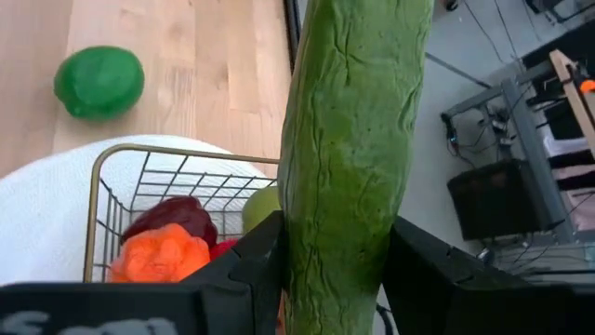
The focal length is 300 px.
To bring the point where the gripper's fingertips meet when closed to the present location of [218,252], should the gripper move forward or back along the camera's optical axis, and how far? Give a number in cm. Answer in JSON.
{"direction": "forward", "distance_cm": 17.6}

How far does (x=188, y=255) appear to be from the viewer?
9.09 inches

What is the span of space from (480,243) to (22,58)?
2650mm

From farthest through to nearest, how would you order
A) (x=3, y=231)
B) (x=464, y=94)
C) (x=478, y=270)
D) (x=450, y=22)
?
(x=450, y=22)
(x=464, y=94)
(x=3, y=231)
(x=478, y=270)

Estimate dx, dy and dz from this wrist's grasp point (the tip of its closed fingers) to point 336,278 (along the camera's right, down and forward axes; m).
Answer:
(0.000, 0.013, -0.023)

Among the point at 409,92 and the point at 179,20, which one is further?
the point at 179,20

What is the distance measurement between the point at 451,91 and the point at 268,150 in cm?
286.1

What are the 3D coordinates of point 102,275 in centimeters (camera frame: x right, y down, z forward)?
(-18.3, 10.0, 27.9)

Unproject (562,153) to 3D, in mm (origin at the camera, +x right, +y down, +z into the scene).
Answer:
(2088, -129, 2355)

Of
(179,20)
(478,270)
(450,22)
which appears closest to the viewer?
(478,270)

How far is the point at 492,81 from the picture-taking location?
3310 millimetres

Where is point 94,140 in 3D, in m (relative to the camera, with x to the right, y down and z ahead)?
(-0.217, -0.031, 0.317)

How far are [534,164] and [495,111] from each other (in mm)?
685

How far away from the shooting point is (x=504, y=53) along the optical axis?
12.465 feet

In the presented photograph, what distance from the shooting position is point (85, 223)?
0.288m

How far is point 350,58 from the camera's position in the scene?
0.243ft

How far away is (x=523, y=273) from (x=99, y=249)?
305.4 centimetres

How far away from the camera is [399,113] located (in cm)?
7.8

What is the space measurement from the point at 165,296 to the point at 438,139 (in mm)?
2637

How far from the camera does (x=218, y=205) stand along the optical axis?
1.208 feet

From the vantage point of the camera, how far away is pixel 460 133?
2.589 m

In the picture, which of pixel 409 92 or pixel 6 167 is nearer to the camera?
pixel 409 92

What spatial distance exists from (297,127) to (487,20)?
492.4cm

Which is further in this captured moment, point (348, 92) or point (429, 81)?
point (429, 81)

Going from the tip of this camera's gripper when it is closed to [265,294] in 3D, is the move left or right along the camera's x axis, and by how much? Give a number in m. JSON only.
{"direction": "left", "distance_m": 0.018}

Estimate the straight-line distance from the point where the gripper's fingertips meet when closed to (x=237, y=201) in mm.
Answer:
289

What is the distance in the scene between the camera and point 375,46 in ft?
0.241
